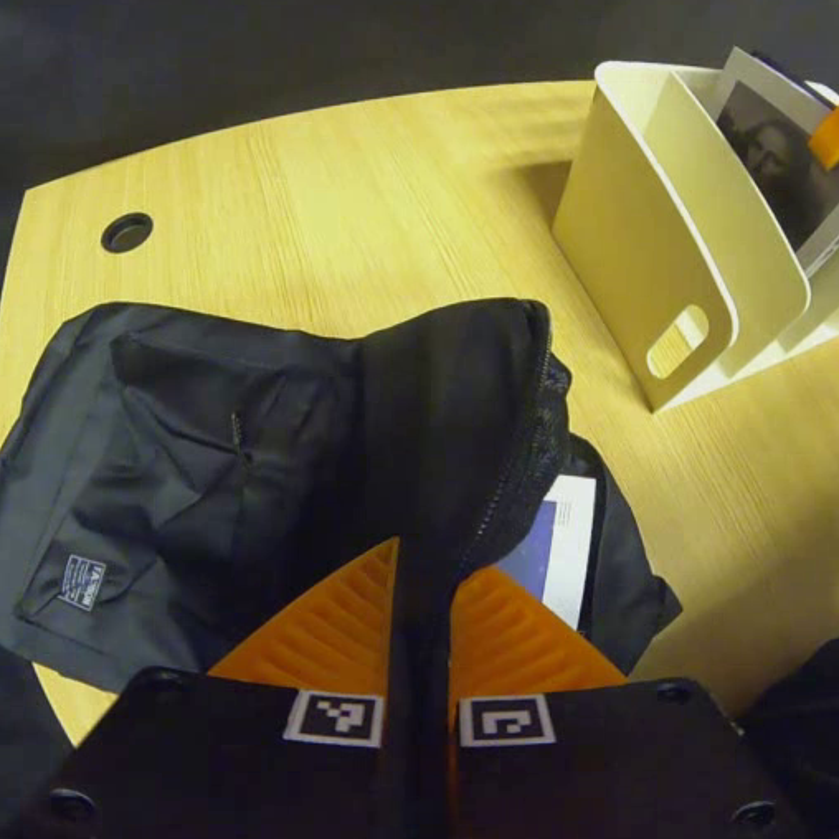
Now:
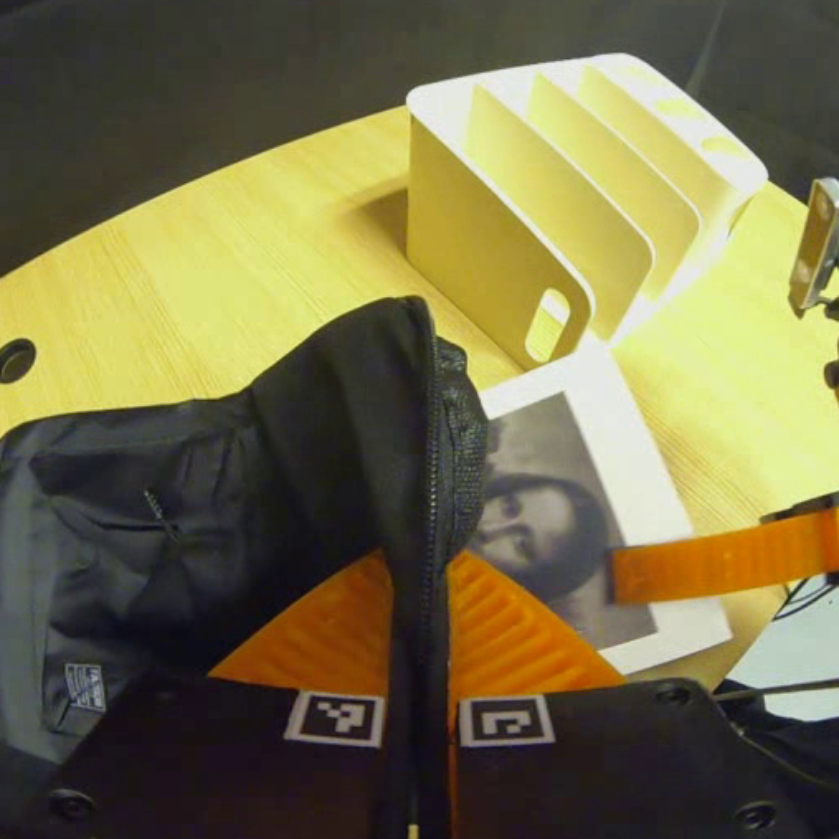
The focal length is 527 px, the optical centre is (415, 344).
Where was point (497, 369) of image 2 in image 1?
[611, 371]
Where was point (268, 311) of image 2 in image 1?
[395, 250]
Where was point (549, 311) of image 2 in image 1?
[682, 329]
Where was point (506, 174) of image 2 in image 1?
[678, 172]
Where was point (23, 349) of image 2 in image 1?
[141, 224]
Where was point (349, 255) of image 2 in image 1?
[493, 212]
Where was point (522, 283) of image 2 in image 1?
[665, 291]
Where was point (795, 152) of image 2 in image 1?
out of view
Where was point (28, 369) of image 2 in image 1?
[140, 243]
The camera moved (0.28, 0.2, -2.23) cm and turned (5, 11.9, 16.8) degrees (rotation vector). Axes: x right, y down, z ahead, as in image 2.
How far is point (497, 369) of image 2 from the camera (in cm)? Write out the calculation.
In image 1: (611, 371)
Lens distortion: too large to triangulate
Estimated depth ≈ 46.9 cm
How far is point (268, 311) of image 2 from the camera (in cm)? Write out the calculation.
In image 1: (395, 250)
Lens distortion: too large to triangulate
Estimated depth ≈ 49.3 cm
